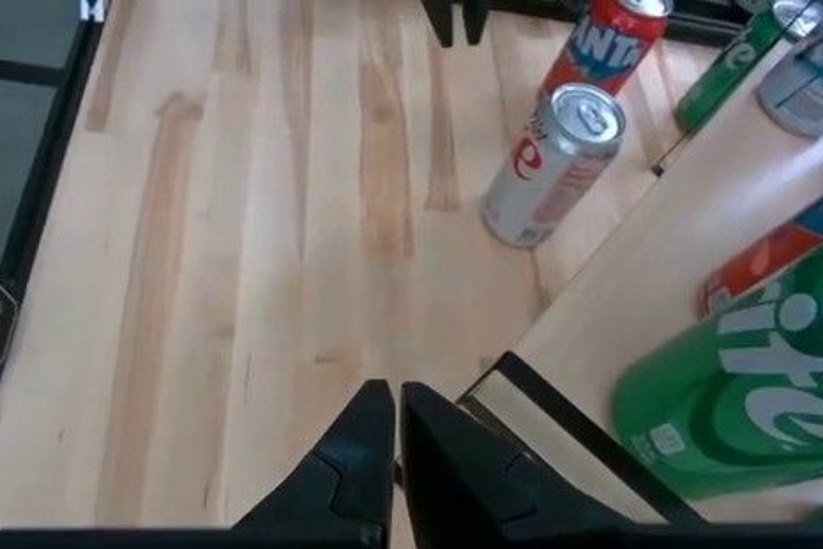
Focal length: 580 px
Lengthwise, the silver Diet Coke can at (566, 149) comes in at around 126 millimeters.
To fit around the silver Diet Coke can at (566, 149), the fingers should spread 59 millimeters.
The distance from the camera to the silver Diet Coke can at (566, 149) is 378 millimeters.
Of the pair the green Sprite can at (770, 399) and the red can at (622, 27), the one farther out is the red can.
